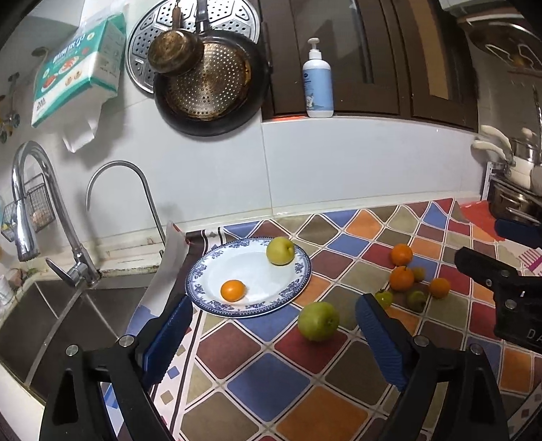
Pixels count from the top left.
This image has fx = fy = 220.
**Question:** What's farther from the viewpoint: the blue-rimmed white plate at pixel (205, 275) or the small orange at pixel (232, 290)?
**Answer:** The blue-rimmed white plate.

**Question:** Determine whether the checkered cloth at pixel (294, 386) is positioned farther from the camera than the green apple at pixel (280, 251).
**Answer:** No.

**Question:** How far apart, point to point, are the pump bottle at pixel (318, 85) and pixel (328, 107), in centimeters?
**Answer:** Around 5.4 cm.

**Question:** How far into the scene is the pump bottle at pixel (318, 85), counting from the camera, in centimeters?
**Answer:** Around 39.1 cm.

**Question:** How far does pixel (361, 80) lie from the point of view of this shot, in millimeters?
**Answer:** Around 444 mm.

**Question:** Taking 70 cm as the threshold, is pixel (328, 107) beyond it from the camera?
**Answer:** No.

